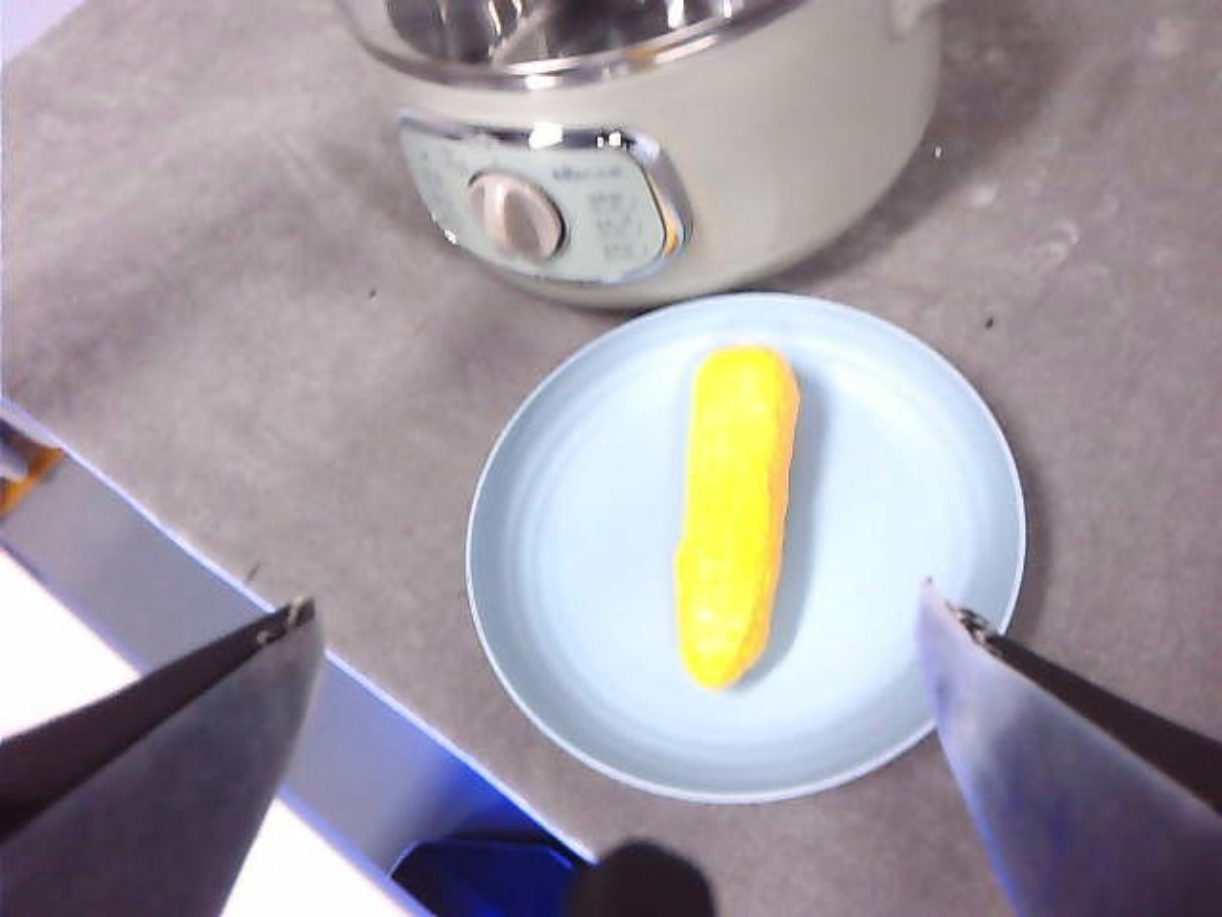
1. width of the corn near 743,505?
Maybe 3.7 centimeters.
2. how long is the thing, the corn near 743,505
I'd put the corn near 743,505 at 13.0 centimeters.
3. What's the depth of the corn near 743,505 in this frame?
30.0 centimeters, roughly.
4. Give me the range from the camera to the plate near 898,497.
The camera is 32.0 centimeters from the plate near 898,497.
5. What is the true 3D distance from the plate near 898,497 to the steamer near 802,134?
I'd say 13.7 centimeters.
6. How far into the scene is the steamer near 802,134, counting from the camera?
Its depth is about 31.4 centimeters.
